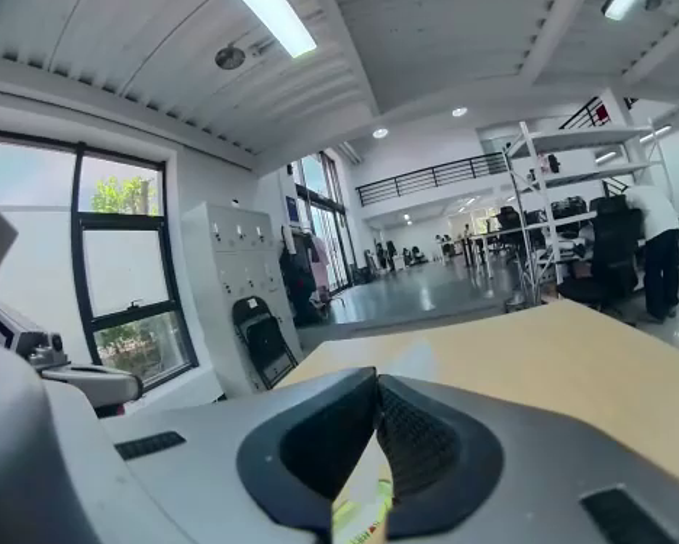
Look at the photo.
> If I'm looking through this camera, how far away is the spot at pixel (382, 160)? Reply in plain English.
The z-distance from the camera to the spot at pixel (382, 160) is 436.6 cm.
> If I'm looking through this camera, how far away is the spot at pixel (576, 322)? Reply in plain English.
The z-distance from the camera to the spot at pixel (576, 322) is 39.6 cm.
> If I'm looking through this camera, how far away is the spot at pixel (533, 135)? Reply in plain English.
The z-distance from the camera to the spot at pixel (533, 135) is 126.5 cm.
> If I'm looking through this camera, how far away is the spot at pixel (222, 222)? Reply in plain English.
The z-distance from the camera to the spot at pixel (222, 222) is 187.3 cm.
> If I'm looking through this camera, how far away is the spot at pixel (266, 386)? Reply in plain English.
The z-distance from the camera to the spot at pixel (266, 386) is 173.6 cm.
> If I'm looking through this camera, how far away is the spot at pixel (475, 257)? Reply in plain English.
The z-distance from the camera to the spot at pixel (475, 257) is 384.6 cm.
